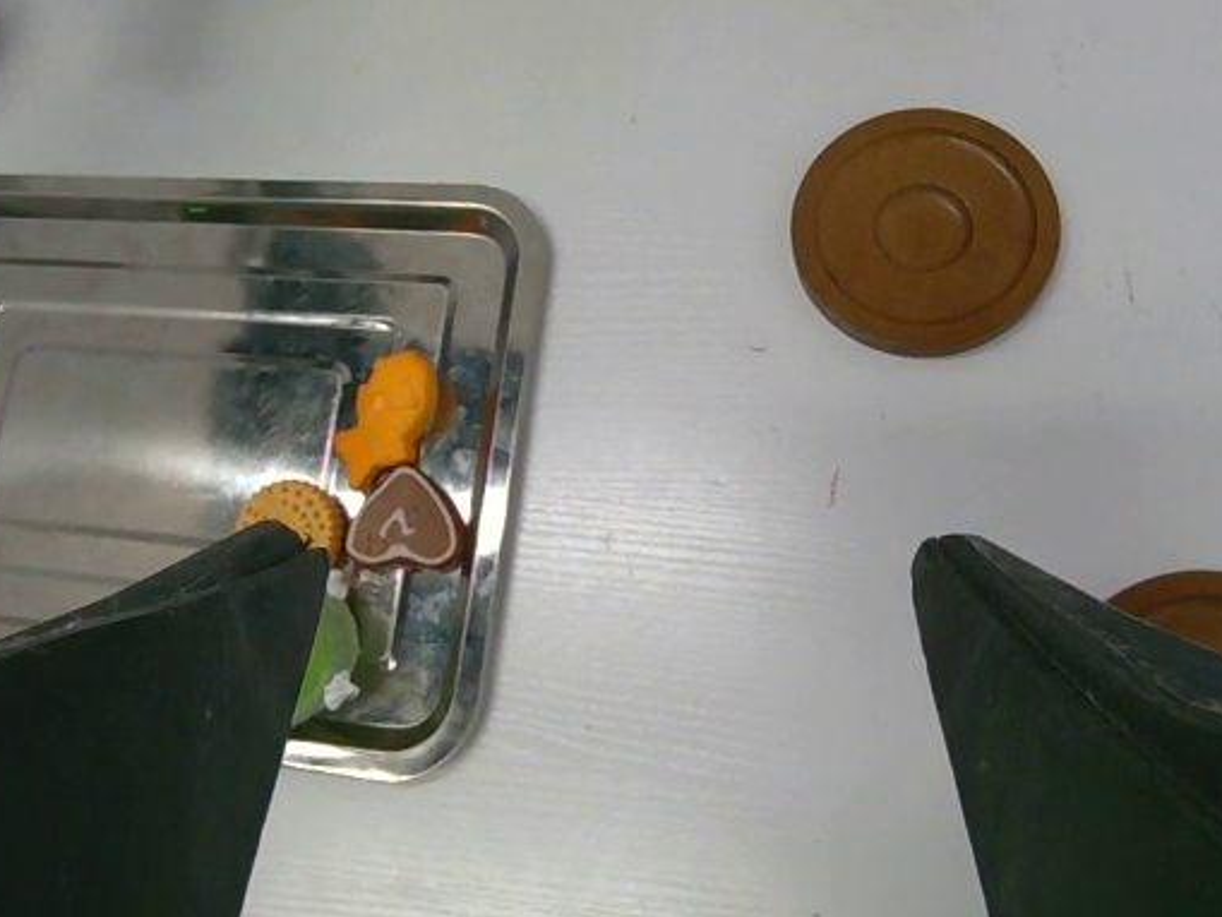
To set a sponge in the same half of the image as the orange fish-shaped sweet, should the robot put it in the left or right half? -> left
Is the strip of image to the left of the round orange biscuit narrower than the strip to its right? -> yes
